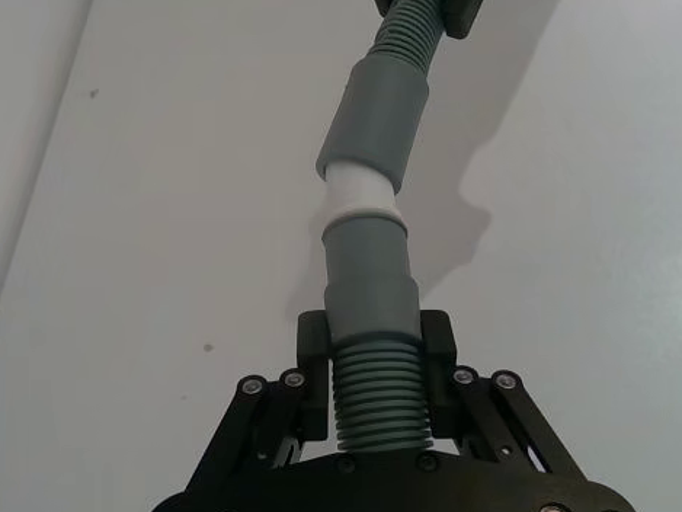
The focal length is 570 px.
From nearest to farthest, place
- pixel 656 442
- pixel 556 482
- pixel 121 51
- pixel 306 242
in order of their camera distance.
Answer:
pixel 556 482 < pixel 656 442 < pixel 306 242 < pixel 121 51

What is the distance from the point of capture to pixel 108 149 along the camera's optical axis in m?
0.369

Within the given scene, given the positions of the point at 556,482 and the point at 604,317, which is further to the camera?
the point at 604,317

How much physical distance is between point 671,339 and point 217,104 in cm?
29.1

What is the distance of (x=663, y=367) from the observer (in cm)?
22.3

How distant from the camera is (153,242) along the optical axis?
0.316m

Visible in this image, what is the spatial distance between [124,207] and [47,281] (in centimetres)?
5.9

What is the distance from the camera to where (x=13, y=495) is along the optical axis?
0.798 feet

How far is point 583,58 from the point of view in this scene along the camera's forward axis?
0.323m

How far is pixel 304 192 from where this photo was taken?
31.2cm

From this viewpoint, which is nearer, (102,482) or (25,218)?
(102,482)

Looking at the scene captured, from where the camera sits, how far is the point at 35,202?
355mm

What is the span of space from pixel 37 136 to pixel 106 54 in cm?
8.6

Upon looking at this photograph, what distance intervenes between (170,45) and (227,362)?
269 millimetres

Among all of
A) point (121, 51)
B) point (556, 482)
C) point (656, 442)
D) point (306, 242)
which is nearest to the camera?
point (556, 482)

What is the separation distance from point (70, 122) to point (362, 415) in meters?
0.348

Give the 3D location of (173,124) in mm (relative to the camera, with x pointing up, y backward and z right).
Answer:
(85, -371, -107)

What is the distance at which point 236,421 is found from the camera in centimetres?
12.6

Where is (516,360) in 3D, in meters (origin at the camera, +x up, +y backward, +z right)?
(-0.043, -0.235, 0.073)

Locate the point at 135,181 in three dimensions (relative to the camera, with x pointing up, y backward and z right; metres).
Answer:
(0.045, -0.347, -0.123)

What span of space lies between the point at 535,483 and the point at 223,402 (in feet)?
0.576

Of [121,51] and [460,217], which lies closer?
[460,217]

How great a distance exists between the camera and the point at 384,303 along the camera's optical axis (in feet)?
0.471
